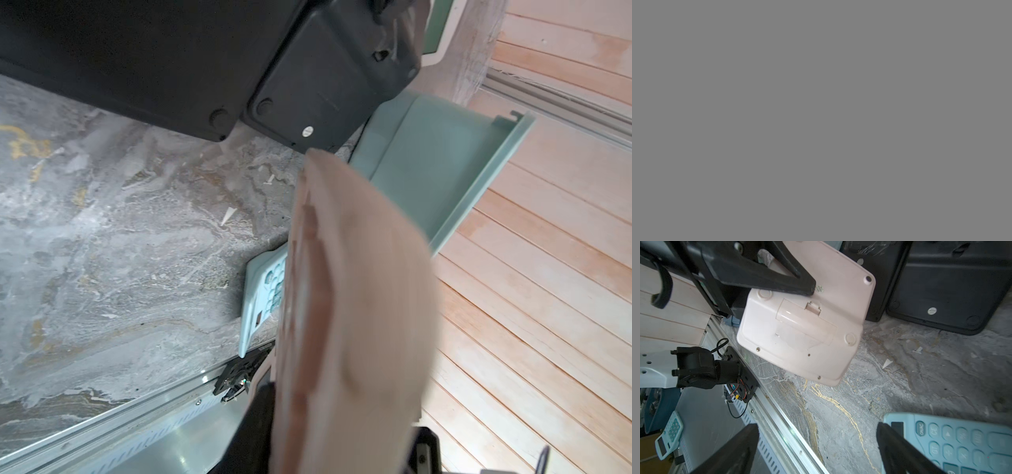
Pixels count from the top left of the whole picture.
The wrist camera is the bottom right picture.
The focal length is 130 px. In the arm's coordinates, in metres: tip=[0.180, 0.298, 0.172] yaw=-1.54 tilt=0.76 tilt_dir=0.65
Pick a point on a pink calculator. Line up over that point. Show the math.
Pink calculator: pixel (801, 327)
Going straight down, the gripper lands at: (862, 397)
Offset right in the image ≈ -0.020 m
Offset up in the image ≈ 0.077 m
Image right, in the arm's axes = (cos(yaw), sin(yaw)) = (cos(-1.54), sin(-1.54)) = (0.031, -1.000)
Image up, in the arm's axes = (-sin(yaw), cos(yaw)) = (1.000, 0.031)
Move = offset right × image right + offset up × image up = -0.020 × (0.031, -1.000) + 0.077 × (1.000, 0.031) = (0.076, 0.022) m
Target = tip + move = (0.180, 0.298) + (0.076, 0.022) = (0.256, 0.320) m
Distance to move = √(0.076² + 0.022²) = 0.079 m
Already lined up (within 0.02 m)? 0.079 ≥ 0.02, so no
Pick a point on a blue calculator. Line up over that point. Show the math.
Blue calculator: pixel (962, 442)
Going straight down, the gripper lands at: (862, 397)
Offset right in the image ≈ 0.120 m
Offset up in the image ≈ -0.038 m
Image right, in the arm's axes = (cos(yaw), sin(yaw)) = (cos(-1.54), sin(-1.54)) = (0.031, -1.000)
Image up, in the arm's axes = (-sin(yaw), cos(yaw)) = (1.000, 0.031)
Move = offset right × image right + offset up × image up = 0.120 × (0.031, -1.000) + (-0.038) × (1.000, 0.031) = (-0.034, -0.121) m
Target = tip + move = (0.180, 0.298) + (-0.034, -0.121) = (0.146, 0.177) m
Distance to move = √((-0.034)² + (-0.121)²) = 0.126 m
Already lined up (within 0.02 m)? 0.126 ≥ 0.02, so no
